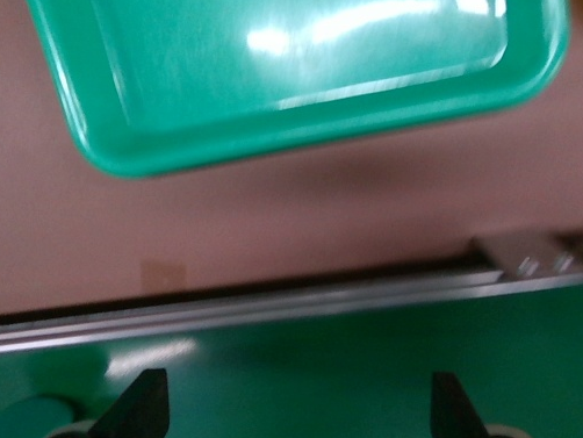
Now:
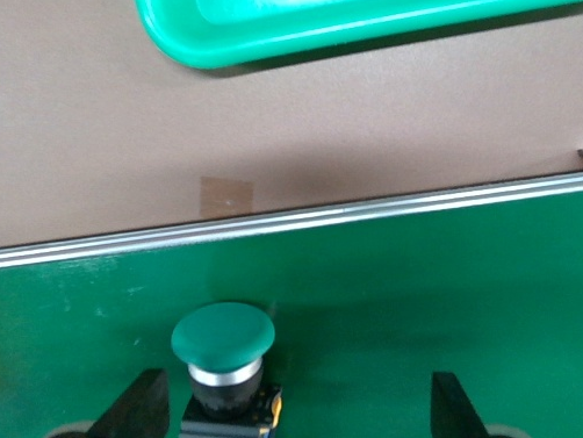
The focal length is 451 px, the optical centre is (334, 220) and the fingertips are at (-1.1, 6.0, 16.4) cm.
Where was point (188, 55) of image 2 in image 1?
[114, 169]
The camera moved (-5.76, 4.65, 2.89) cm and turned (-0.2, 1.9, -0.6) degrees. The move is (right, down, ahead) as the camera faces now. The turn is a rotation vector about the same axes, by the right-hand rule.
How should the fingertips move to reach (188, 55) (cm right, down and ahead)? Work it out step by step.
Same point in image 1: (114, 169)
Lens distortion: small
With the camera's turn undone = (114, 169) rotated by (0.2, -1.9, 0.6) degrees = (96, 164)
Disparity in y = 164 - 55 = 109 px
Pixels from centre = 164 - 220 = -56 px
Depth = (focal length × move down - pixels from centre × move ahead) / disparity = (451 × 4.65 - (-56) × 2.89) / 109 = (2097.15 - (-161.84)) / 109 = 2258.99 / 109 = 20.7 cm
Right of the camera = (x - centre x) × depth / focal length = (188 - 334) × 20.7 / 451 = -6.7 cm
Down from the camera = (y - centre y) × depth / focal length = (55 - 220) × 20.7 / 451 = -7.6 cm
Offset = (right, down, depth) - fingertips = (-6.7, -7.6, 20.7) - (-1.1, 6.0, 16.4) = (-5.6, -13.6, 4.3) cm
If I closed now, would that point be between the fingertips? no
